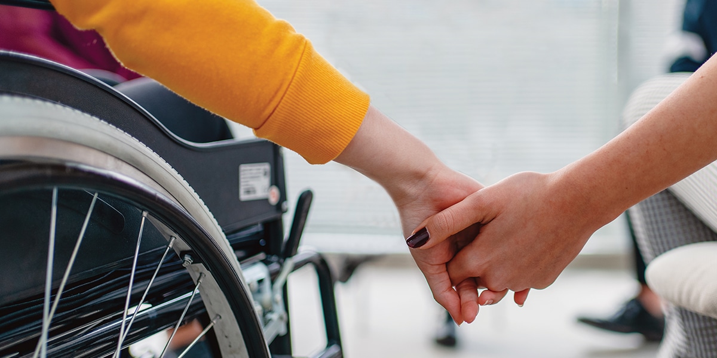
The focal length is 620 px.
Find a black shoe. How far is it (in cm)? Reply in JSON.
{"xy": [631, 321], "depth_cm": 154.6}
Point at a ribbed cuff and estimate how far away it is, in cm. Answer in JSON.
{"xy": [316, 111], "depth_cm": 64.7}
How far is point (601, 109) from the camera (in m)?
2.21
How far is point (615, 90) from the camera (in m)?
2.19
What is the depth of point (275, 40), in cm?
61.9
